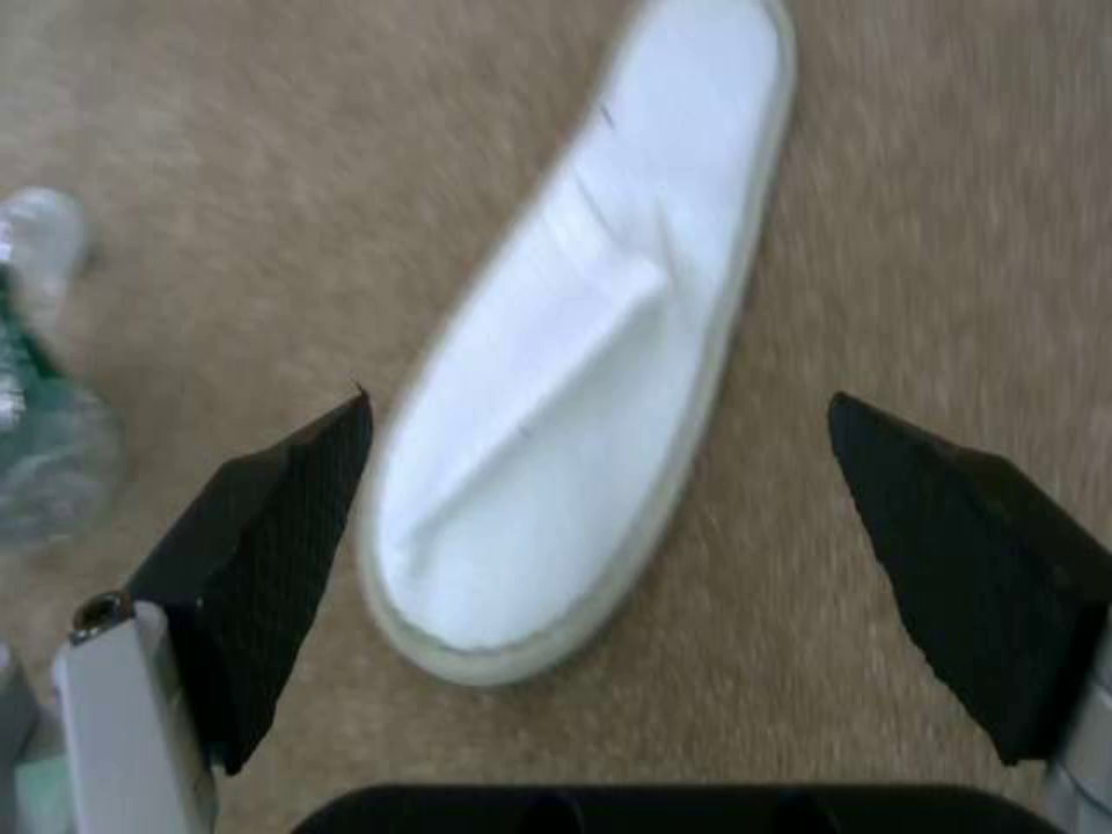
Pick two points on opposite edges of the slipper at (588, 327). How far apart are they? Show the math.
Actual size ≈ 10.5 cm
Opposite edges: (480, 274), (717, 392)
Apparent size = √((717 − 480)² + (392 − 274)²) = 265 px
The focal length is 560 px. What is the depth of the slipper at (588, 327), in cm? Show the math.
Depth = focal length × actual size / apparent size = 560 × 10.5 / 265 = 22.2 cm
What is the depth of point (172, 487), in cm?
25.0
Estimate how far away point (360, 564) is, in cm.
21.9
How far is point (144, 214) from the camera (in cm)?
31.3
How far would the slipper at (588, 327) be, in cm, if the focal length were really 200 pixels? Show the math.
Depth = focal length × actual size / apparent size = 200 × 10.5 / 265 = 7.9 cm
